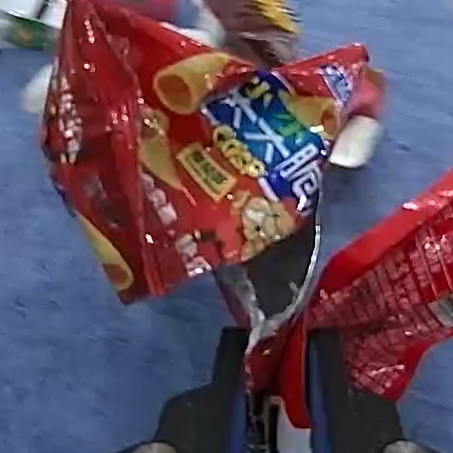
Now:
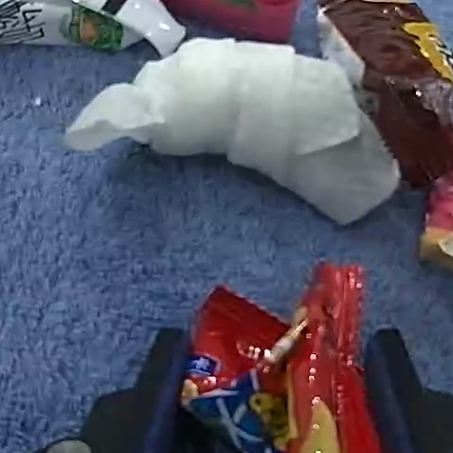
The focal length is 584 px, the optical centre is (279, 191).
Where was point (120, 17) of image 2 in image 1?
[45, 21]
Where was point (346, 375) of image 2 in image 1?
moved
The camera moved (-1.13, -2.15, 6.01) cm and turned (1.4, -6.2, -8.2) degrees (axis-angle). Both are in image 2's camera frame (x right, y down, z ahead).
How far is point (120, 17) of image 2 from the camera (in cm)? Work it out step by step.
In image 1: (45, 21)
Lens distortion: too large to triangulate
Depth by eye ~ 16.2 cm
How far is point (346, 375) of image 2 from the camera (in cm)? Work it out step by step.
In image 1: it moved, so can't triangulate
Depth by eye ~ 10.6 cm
